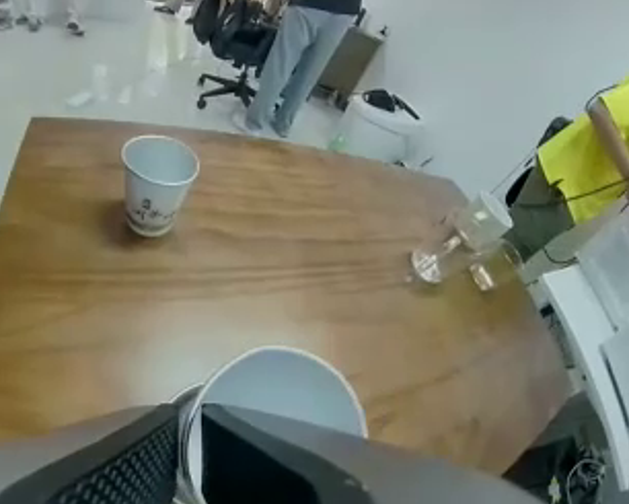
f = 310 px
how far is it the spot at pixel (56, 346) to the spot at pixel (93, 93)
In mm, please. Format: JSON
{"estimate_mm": 2100}
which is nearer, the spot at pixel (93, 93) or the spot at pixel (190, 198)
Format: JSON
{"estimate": "spot at pixel (190, 198)"}
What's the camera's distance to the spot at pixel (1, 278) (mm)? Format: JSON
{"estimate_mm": 178}
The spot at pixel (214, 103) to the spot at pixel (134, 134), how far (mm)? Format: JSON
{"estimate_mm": 1951}
